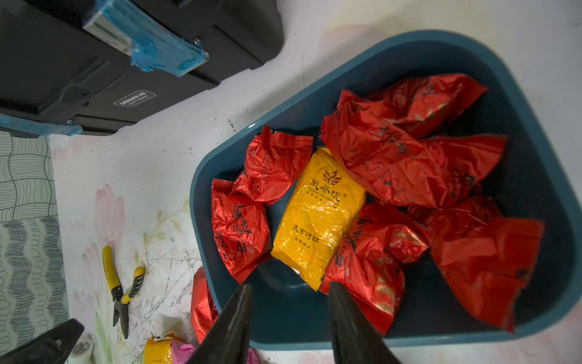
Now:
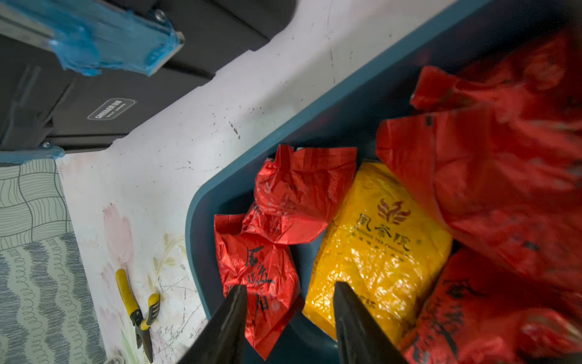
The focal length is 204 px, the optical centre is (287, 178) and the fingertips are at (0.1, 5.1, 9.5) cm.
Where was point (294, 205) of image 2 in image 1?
[270, 166]
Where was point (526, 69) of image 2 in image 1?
[393, 97]
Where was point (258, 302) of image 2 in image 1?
[239, 246]
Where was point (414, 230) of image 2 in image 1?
[343, 188]
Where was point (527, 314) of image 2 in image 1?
[393, 227]
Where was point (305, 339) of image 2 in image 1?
[270, 283]
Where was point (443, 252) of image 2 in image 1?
[358, 202]
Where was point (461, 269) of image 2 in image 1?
[368, 212]
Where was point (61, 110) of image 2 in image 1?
[101, 94]
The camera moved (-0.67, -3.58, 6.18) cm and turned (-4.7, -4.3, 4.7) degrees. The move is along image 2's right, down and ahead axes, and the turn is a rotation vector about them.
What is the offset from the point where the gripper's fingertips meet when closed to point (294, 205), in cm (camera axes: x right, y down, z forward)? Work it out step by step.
In image 1: (270, 166)
Lens distortion: small
Without the rotation = (270, 166) rotated by (4.7, 4.3, -4.7) degrees = (284, 150)
Parallax in y = 150 - 205 = -55 px
Pixels from centre = 150 - 178 = -28 px
Depth = (focal length * move down - pixels from centre * move ahead) / parallax = (204 * (-3.58) - (-28) * 6.18) / (-55) = (-730.32 - (-173.04)) / (-55) = -557.28 / (-55) = 10.1 cm
Right of the camera = (x - centre x) * depth / focal length = (294 - 287) * 10.1 / 204 = 0.3 cm
Down from the camera = (y - centre y) * depth / focal length = (205 - 178) * 10.1 / 204 = 1.3 cm
From the fingertips = (right, down, depth) - fingertips = (0.3, 1.3, 10.1) - (0.1, 5.1, 9.5) = (0.2, -3.8, 0.6) cm
Between the fingers? no
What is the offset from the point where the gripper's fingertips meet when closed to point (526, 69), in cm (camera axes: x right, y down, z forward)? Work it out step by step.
In image 1: (393, 97)
Lens distortion: small
Without the rotation = (393, 97) rotated by (4.7, 4.3, -4.7) degrees = (410, 63)
Parallax in x = 410 - 526 = -116 px
Pixels from centre = 410 - 287 = 123 px
Depth = (focal length * move right - pixels from centre * move ahead) / parallax = (204 * (-0.67) - 123 * 6.18) / (-116) = (-136.68 - 760.14) / (-116) = -896.82 / (-116) = 7.7 cm
Right of the camera: about 9.1 cm
Down from the camera: about -3.8 cm
From the fingertips = (right, down, depth) - fingertips = (9.1, -3.8, 7.7) - (0.1, 5.1, 9.5) = (9.0, -8.9, -1.8) cm
Between the fingers? no
